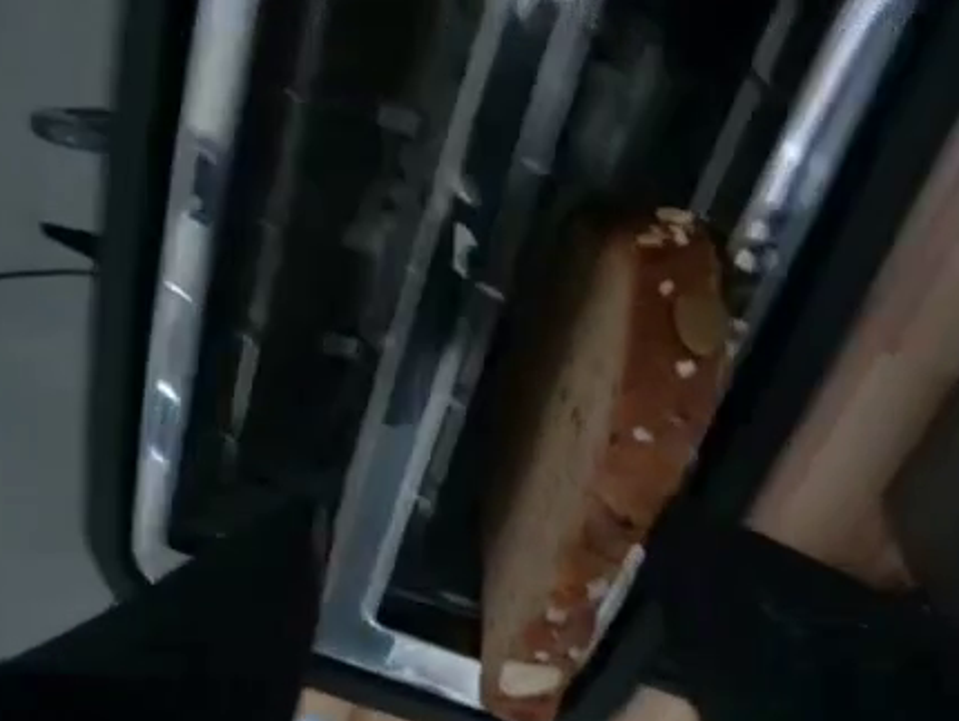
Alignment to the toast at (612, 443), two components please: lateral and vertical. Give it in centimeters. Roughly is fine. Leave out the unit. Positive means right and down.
+1, -2
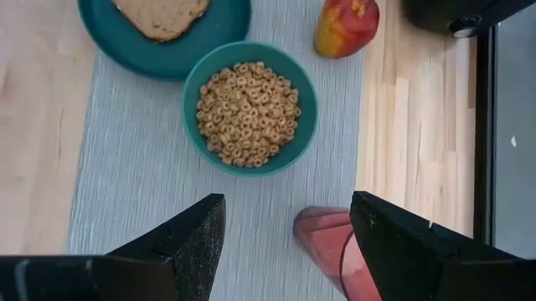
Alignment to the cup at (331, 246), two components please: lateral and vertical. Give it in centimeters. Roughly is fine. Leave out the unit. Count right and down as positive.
+5, +10
